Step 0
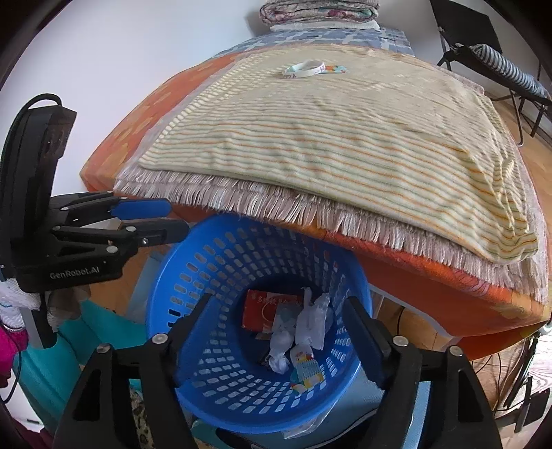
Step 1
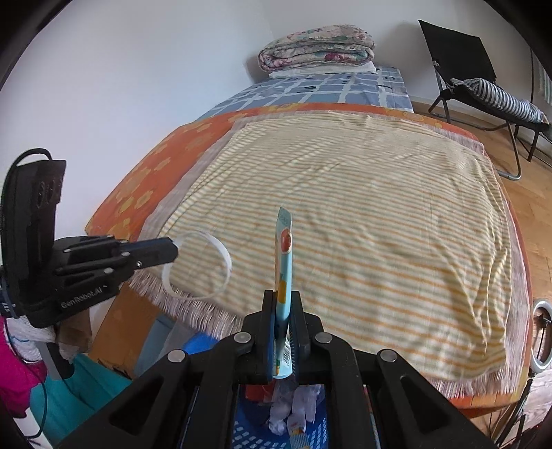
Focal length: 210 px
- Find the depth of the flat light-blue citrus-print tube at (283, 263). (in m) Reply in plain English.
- Estimated at 0.090 meters.
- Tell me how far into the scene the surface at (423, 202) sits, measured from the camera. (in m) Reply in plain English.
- Somewhere near 0.240 meters.
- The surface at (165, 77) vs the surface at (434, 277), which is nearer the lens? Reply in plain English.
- The nearer one is the surface at (434, 277).
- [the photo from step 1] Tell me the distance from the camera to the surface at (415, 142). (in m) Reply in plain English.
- Somewhere near 0.316 meters.
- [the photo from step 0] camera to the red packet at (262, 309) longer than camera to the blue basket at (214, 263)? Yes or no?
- yes
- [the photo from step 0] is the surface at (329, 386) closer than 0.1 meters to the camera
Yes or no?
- no
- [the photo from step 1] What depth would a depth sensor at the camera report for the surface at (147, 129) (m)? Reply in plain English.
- Around 0.728 meters.
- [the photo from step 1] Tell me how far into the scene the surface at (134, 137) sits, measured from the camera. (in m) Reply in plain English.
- Around 0.687 meters.
